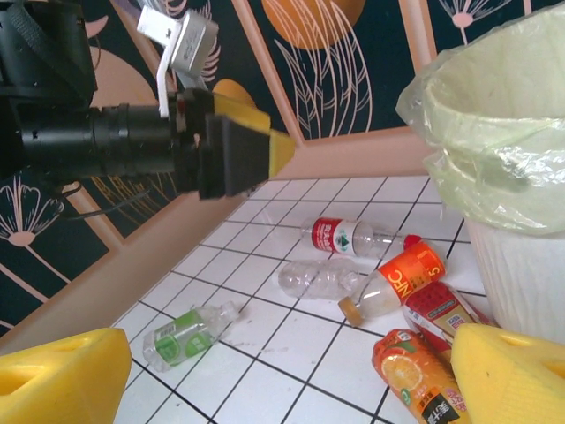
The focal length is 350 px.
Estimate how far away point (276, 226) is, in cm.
82.4
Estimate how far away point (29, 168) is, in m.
0.27
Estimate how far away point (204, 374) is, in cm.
53.9
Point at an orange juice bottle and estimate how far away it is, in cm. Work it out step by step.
Pixel: (404, 362)
Endpoints: (402, 400), (443, 365)
Size in the image = √((443 − 402)² + (400 − 365)²) = 54 px
Real size ≈ 5.4 cm
Depth = focal length × real size / size in the image = 350 × 5.4 / 54 = 35.0 cm
